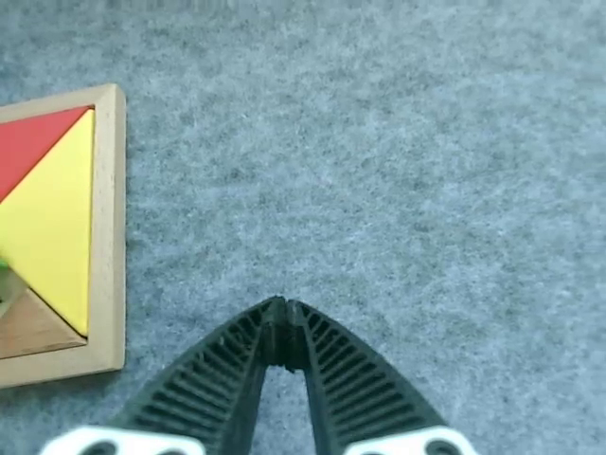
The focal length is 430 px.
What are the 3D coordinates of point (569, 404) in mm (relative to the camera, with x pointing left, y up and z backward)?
(-80, -55, -133)

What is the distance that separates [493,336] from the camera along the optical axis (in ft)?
0.468

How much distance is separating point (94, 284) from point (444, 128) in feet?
0.477

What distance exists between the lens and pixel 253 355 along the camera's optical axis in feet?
0.338

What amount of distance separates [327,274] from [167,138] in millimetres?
92

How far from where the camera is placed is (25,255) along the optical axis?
16.4 cm

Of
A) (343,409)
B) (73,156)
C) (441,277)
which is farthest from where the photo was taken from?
(73,156)

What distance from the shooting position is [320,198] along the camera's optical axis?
166 millimetres

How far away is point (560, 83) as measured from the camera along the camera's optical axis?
167 mm

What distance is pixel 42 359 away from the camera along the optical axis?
0.496 feet

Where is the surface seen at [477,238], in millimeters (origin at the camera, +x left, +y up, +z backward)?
(-58, -4, -153)

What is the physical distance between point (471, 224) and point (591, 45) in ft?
0.299

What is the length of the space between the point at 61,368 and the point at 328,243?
10.4 centimetres

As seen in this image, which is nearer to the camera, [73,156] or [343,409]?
[343,409]

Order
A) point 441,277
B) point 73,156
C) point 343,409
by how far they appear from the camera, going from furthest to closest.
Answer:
point 73,156 > point 441,277 > point 343,409

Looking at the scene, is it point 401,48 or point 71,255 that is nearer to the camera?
point 71,255

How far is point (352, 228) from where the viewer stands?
0.525 feet

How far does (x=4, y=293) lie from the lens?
158mm

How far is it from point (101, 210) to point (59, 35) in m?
0.109

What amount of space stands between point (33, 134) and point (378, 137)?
14.6 centimetres

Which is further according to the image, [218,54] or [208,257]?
[218,54]

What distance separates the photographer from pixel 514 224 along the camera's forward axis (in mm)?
153

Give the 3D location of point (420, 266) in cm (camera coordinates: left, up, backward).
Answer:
(-3.8, -1.4, -15.3)
